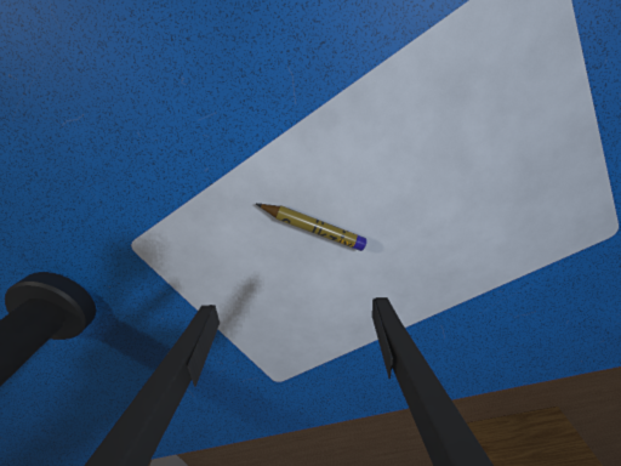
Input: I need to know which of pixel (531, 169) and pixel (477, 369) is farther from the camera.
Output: pixel (477, 369)
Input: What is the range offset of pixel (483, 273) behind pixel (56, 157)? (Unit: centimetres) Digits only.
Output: 5.2
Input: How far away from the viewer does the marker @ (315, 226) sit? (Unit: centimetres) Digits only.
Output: 29.0
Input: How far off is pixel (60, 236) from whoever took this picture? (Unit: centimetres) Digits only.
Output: 31.8
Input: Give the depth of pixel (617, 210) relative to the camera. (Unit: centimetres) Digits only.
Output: 29.6
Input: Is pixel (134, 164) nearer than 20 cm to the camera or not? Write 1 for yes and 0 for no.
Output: 0
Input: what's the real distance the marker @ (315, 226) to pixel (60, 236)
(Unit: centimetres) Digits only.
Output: 28.3
